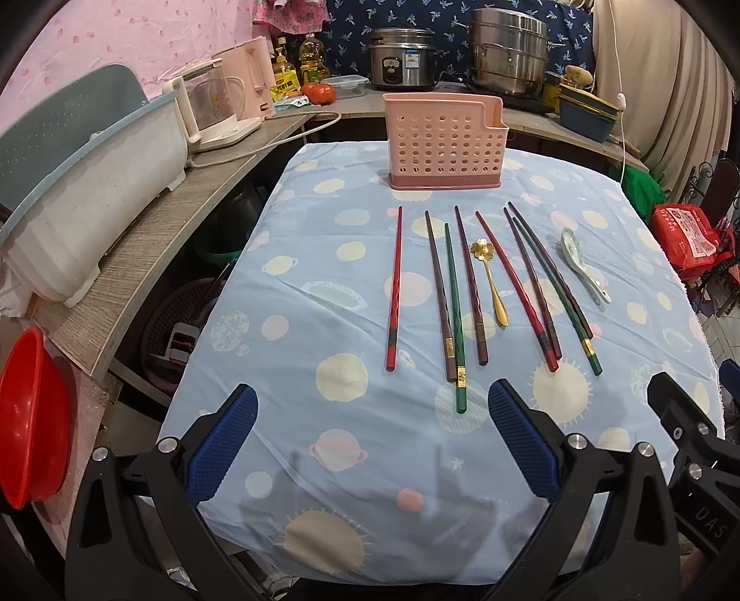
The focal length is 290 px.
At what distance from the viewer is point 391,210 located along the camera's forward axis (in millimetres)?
384

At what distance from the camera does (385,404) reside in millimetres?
219

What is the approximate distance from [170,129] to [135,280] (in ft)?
0.931

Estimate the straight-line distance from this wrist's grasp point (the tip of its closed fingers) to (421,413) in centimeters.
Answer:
10.6

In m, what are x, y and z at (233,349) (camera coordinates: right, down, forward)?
(-0.140, 0.051, 0.263)

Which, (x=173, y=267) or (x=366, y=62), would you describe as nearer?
(x=173, y=267)

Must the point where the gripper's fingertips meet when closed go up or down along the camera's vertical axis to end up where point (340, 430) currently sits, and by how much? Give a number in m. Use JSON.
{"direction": "down", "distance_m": 0.069}

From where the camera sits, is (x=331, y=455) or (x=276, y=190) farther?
(x=276, y=190)

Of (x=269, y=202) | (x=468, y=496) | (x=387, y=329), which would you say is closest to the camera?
(x=468, y=496)

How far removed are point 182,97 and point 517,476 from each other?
0.798m

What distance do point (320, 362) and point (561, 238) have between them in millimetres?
323

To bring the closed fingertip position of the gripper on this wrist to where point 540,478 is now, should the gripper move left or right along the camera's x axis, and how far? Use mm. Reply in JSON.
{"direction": "right", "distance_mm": 51}

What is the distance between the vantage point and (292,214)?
15.93 inches

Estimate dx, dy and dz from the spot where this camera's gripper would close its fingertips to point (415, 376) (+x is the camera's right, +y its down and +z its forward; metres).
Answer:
(0.038, 0.030, 0.102)

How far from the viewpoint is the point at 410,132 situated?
1.140 feet

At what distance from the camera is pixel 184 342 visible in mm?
531

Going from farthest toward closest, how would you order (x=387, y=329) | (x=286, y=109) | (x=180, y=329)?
1. (x=286, y=109)
2. (x=180, y=329)
3. (x=387, y=329)

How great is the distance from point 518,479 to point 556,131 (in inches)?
34.30

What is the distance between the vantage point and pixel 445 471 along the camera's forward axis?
180 millimetres

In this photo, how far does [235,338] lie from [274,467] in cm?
14.0

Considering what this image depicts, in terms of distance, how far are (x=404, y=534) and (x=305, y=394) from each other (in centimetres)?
14.2

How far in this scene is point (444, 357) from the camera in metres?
0.241

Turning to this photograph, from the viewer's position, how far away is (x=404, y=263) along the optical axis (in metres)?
0.317

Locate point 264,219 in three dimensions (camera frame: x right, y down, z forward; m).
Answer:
(-0.169, -0.129, 0.420)

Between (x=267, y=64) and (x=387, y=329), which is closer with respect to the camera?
(x=387, y=329)

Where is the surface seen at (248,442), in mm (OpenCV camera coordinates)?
(-103, 120, 202)

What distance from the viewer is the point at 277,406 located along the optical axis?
0.734ft
